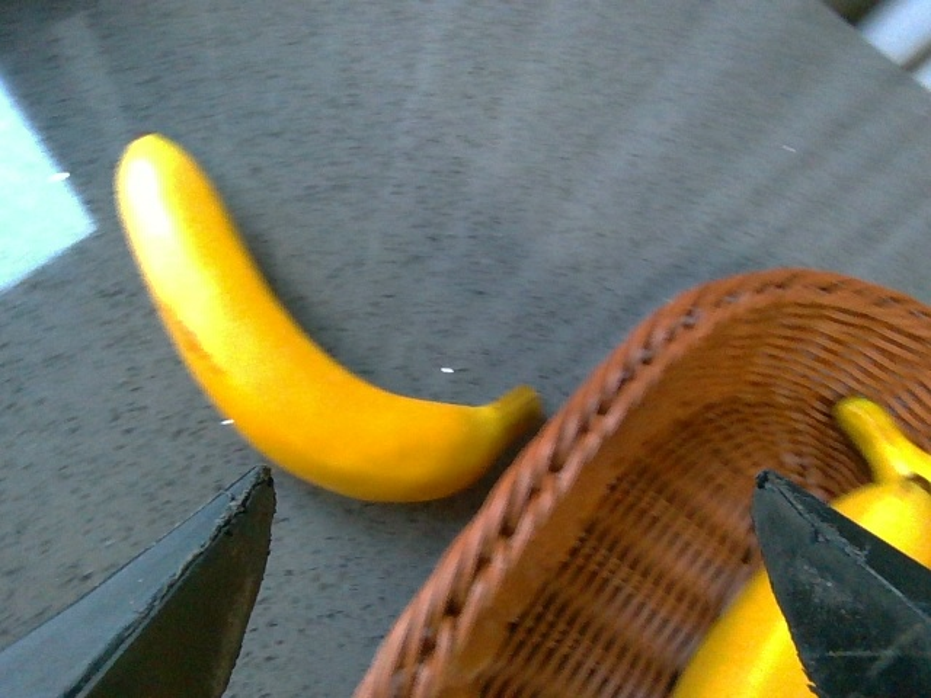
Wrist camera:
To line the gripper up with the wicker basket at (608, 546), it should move 0.046 m to the right and 0.103 m down.
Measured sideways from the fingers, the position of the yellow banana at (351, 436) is 0.045 m to the left.
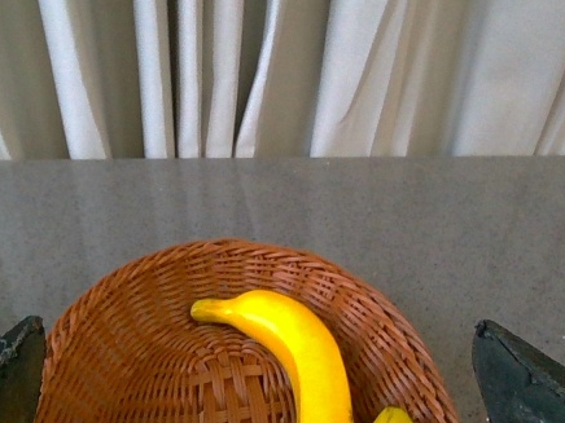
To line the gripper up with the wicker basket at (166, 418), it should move 0.040 m to the left and 0.203 m down.
